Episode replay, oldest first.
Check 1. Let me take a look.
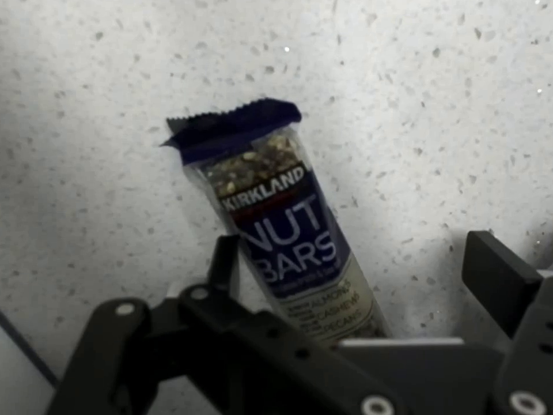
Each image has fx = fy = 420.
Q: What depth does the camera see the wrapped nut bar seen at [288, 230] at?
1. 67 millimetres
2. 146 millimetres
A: 2.
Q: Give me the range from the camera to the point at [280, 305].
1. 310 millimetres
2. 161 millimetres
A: 2.
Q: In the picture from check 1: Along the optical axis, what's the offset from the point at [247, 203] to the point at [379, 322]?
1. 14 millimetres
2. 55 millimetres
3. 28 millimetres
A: 3.
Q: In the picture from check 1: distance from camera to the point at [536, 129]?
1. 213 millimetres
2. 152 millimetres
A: 2.
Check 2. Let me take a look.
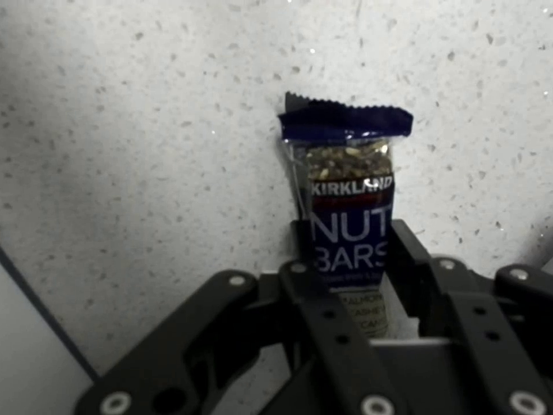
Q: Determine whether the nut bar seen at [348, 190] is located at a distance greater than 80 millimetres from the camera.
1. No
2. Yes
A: 2.
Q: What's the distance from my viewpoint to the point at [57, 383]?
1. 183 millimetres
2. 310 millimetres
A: 1.
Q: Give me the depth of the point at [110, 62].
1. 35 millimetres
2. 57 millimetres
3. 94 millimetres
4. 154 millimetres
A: 4.
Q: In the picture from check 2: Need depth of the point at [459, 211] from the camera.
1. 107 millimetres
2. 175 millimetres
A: 2.
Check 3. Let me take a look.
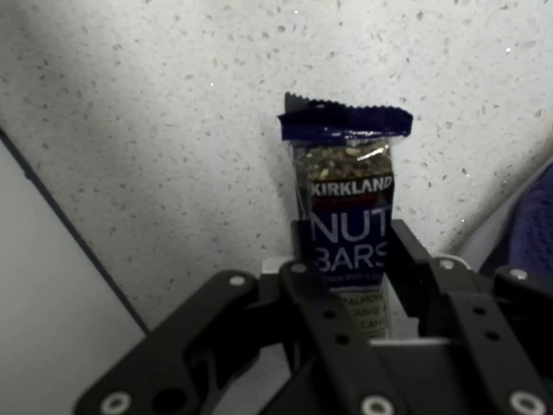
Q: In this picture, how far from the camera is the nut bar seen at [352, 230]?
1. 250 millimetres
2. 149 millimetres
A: 2.
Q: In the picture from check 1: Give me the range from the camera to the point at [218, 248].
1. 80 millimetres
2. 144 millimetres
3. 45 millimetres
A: 2.
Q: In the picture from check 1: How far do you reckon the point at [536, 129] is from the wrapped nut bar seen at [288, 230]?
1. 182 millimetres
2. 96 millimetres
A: 2.
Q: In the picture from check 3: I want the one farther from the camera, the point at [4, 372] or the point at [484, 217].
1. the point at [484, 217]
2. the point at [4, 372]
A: 1.
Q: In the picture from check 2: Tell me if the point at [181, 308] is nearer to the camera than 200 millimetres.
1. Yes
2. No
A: 1.
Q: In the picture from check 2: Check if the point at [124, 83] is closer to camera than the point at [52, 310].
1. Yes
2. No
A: 1.
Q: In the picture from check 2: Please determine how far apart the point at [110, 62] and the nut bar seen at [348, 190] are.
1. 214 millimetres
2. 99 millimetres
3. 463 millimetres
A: 2.
